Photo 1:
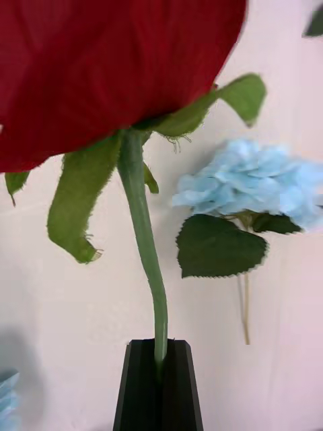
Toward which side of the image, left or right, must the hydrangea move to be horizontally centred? Left.
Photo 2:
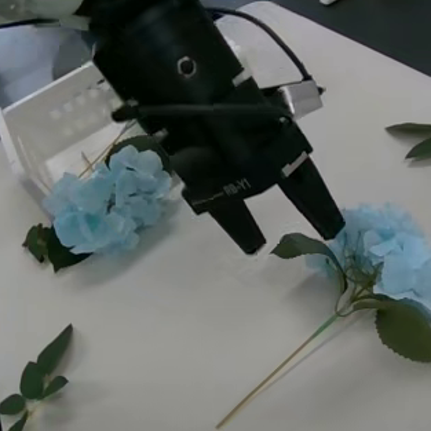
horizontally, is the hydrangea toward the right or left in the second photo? Left.
